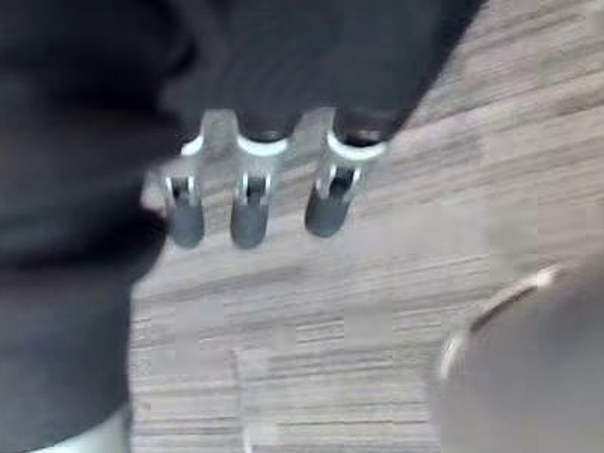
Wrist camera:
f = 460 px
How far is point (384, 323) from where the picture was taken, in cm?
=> approx. 61.7 cm
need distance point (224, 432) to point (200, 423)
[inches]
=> approx. 1.9 in
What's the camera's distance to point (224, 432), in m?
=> approx. 0.678 m
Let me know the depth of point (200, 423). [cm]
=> approx. 69.7 cm
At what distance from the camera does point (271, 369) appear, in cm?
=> approx. 66.6 cm
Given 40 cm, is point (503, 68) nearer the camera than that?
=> no
